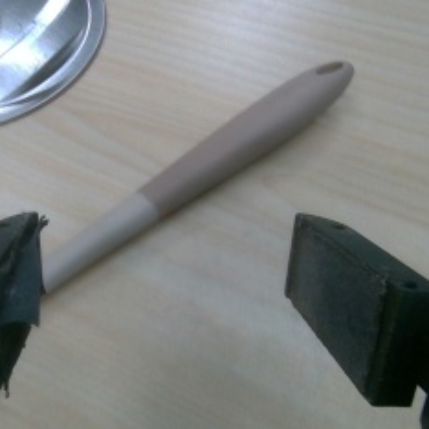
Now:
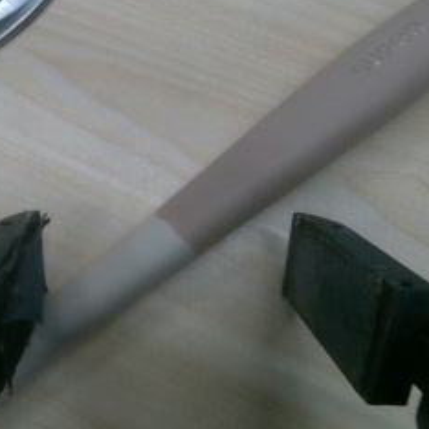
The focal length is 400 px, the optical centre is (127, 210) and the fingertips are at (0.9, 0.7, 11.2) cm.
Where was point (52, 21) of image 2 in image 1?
[77, 91]
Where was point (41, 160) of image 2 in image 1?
[68, 169]
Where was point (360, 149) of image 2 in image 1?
[271, 161]
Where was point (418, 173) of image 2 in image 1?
[310, 176]
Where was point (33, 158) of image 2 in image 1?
[63, 168]
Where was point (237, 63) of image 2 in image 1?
[191, 112]
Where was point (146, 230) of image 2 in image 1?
[130, 204]
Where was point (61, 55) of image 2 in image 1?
[82, 110]
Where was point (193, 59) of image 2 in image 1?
[164, 111]
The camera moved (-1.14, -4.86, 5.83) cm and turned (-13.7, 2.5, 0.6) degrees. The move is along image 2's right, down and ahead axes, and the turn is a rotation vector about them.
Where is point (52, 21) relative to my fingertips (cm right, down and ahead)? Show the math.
In image 1: (77, 91)
Lens distortion: small
Without the rotation = (77, 91) rotated by (13.7, -2.5, -0.6) degrees = (51, -24)
Shift in y = -24 − 21 = -45 px
Pixels from centre = -24 − 210 = -234 px
Depth = (focal length × move down − pixels from centre × move ahead) / shift = (400 × (-4.86) − (-234) × 5.83) / (-45) = (-1944 − (-1364.22)) / (-45) = -579.78 / (-45) = 12.9 cm
Right of the camera = (x − centre x) × depth / focal length = (52 − 127) × 12.9 / 400 = -2.4 cm
Down from the camera = (y − centre y) × depth / focal length = (21 − 210) × 12.9 / 400 = -6.1 cm
Offset = (right, down, depth) − fingertips = (-2.4, -6.1, 12.9) − (0.9, 0.7, 11.2) = (-3.3, -6.8, 1.7) cm
Between the fingers? no
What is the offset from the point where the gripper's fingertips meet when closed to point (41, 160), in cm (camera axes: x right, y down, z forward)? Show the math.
In image 1: (68, 169)
Lens distortion: small
Without the rotation = (68, 169) rotated by (13.7, -2.5, -0.6) degrees = (45, 68)
Shift in y = 68 − 160 = -92 px
Pixels from centre = 68 − 210 = -142 px
Depth = (focal length × move down − pixels from centre × move ahead) / shift = (400 × (-4.86) − (-142) × 5.83) / (-92) = (-1944 − (-827.86)) / (-92) = -1116.14 / (-92) = 12.1 cm
Right of the camera = (x − centre x) × depth / focal length = (41 − 127) × 12.1 / 400 = -2.6 cm
Down from the camera = (y − centre y) × depth / focal length = (160 − 210) × 12.1 / 400 = -1.5 cm
Offset = (right, down, depth) − fingertips = (-2.6, -1.5, 12.1) − (0.9, 0.7, 11.2) = (-3.5, -2.2, 0.9) cm
Between the fingers? no
